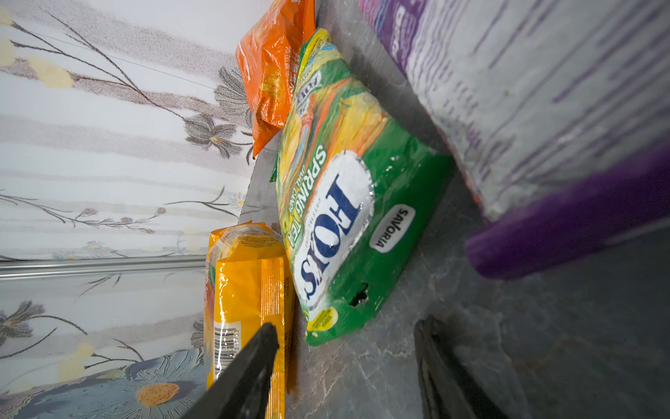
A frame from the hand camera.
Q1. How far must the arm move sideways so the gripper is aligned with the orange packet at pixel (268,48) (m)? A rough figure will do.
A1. 0.07 meters left.

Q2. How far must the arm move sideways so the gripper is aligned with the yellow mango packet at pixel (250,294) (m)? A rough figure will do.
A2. 0.07 meters left.

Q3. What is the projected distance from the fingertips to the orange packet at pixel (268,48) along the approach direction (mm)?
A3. 194 millimeters.

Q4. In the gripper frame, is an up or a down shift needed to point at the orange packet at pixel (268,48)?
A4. Up.

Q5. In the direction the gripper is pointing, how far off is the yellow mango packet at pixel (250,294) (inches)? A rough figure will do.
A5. 3 inches.

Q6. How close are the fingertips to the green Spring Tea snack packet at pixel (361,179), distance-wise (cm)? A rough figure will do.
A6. 6 centimeters.

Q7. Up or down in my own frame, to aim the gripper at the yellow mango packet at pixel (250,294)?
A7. Down.

